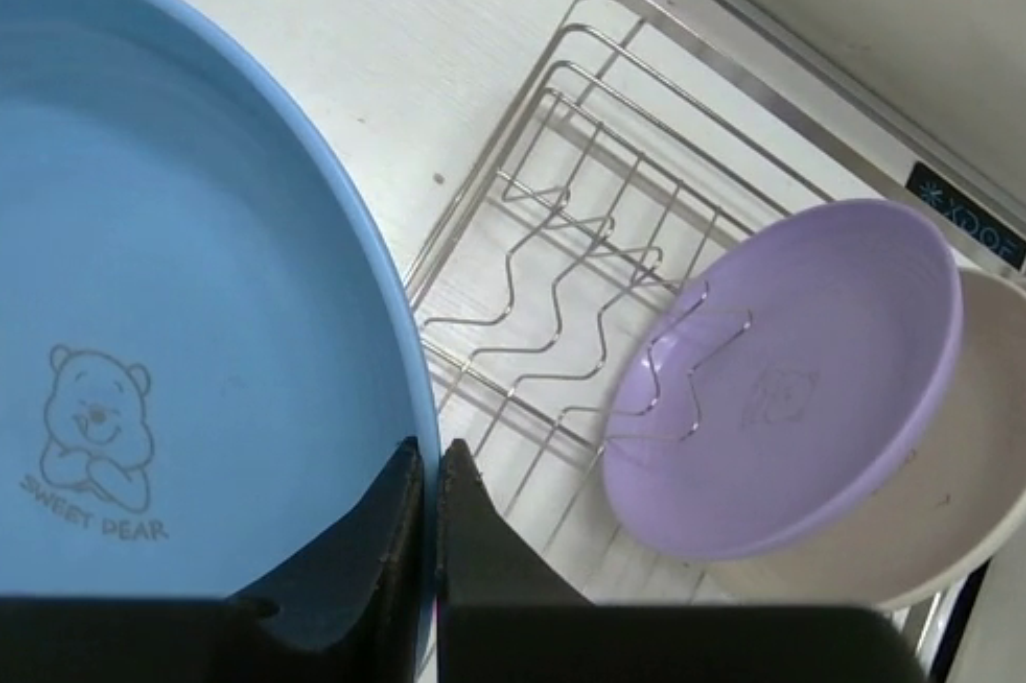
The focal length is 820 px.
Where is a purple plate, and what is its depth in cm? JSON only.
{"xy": [793, 374], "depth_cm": 39.1}
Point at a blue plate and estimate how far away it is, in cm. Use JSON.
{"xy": [109, 343], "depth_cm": 18.9}
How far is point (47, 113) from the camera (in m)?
0.18
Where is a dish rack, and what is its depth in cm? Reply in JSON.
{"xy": [640, 155], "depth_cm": 50.9}
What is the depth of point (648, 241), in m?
0.50
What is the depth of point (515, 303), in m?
0.48
